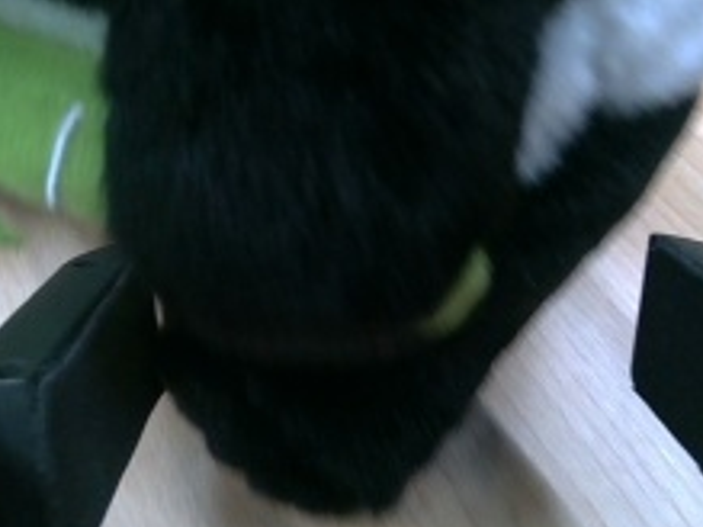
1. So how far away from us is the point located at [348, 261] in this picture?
around 0.050 m
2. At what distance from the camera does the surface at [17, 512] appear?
around 0.063 m
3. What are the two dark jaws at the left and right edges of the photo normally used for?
Gripping and holding objects
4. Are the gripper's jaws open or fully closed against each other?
Open
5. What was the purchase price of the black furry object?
The price cannot be determined from the photo.
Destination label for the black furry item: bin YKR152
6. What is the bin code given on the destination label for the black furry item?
YKR152
